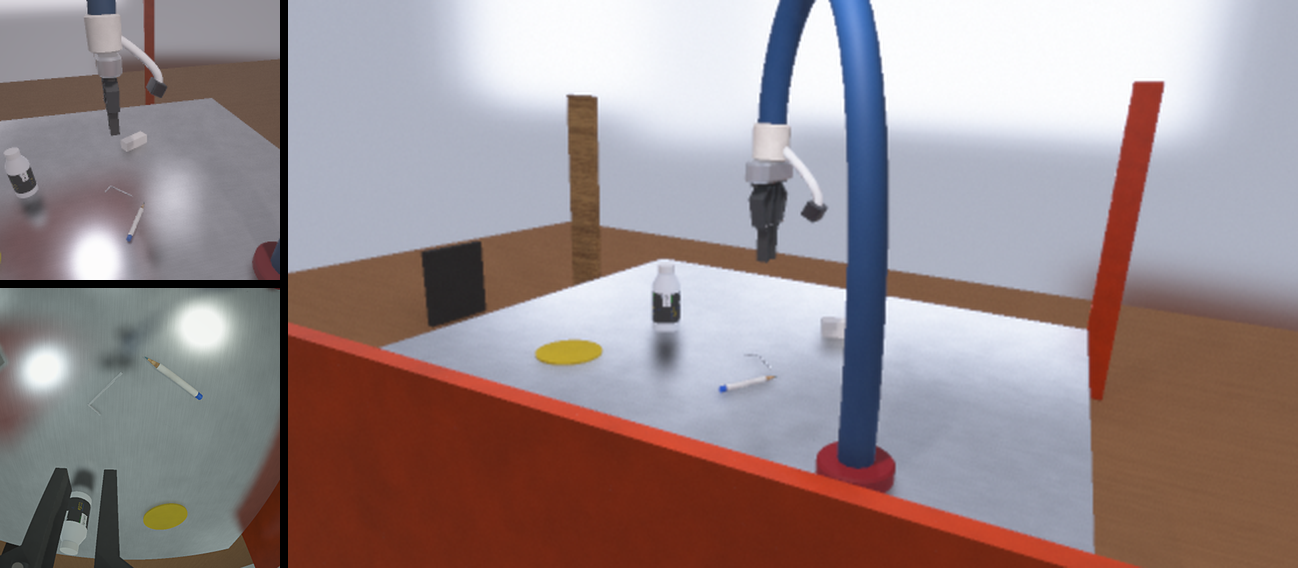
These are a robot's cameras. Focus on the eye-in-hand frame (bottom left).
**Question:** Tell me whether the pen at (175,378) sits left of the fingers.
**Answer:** no

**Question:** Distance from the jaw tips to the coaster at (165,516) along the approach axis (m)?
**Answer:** Approximately 0.165 m.

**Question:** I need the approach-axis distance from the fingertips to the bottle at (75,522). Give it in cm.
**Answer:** Approximately 9.8 cm.

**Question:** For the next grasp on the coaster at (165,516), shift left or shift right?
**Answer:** The coaster at (165,516)? right.

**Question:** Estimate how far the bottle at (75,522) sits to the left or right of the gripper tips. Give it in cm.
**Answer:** Estimate: 6.0 cm to the left.

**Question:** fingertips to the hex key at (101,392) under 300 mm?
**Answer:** yes

